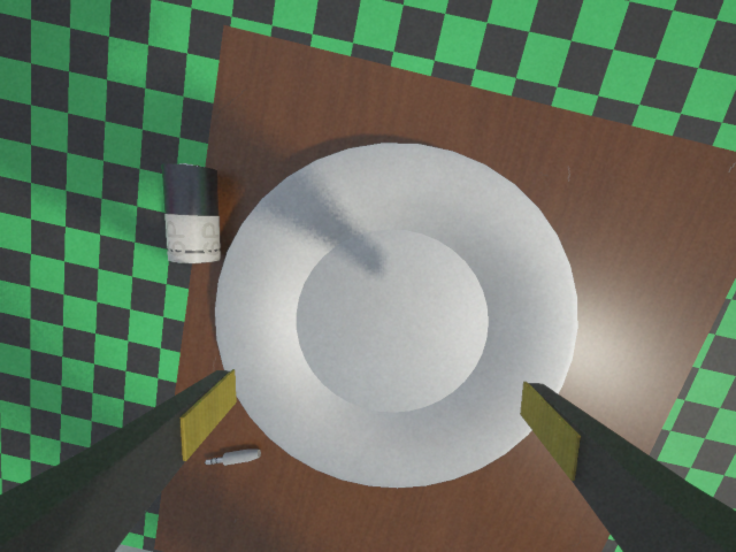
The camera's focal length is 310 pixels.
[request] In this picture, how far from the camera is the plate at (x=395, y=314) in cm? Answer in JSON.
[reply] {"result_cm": 18.6}
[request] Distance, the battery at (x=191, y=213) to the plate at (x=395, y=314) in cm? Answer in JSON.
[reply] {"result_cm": 12.3}
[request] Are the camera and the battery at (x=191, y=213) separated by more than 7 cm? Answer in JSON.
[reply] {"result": true}
